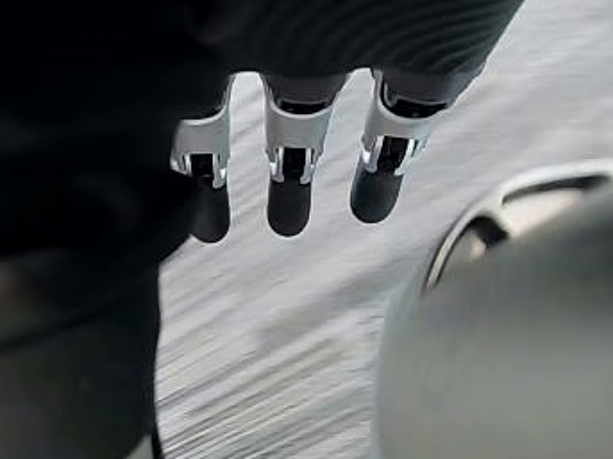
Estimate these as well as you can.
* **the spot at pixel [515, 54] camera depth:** 23.0 inches
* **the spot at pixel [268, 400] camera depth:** 23.3 inches
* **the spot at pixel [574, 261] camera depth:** 6.1 inches
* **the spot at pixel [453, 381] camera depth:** 6.4 inches
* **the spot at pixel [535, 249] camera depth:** 6.6 inches
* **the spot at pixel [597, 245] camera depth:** 6.2 inches
